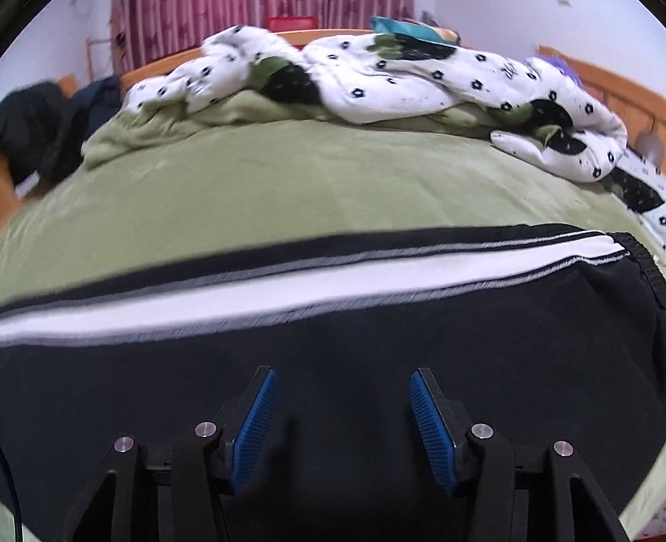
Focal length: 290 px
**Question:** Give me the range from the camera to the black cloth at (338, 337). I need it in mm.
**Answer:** roughly 176 millimetres

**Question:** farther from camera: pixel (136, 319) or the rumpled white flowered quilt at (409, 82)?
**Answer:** the rumpled white flowered quilt at (409, 82)

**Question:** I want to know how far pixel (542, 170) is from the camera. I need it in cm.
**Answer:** roughly 45.6 centimetres

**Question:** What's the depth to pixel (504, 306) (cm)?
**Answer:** roughly 18.6 centimetres

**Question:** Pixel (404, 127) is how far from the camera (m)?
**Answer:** roughly 0.568 metres

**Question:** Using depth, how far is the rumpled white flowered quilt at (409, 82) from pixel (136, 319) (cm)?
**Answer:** roughly 64.1 centimetres

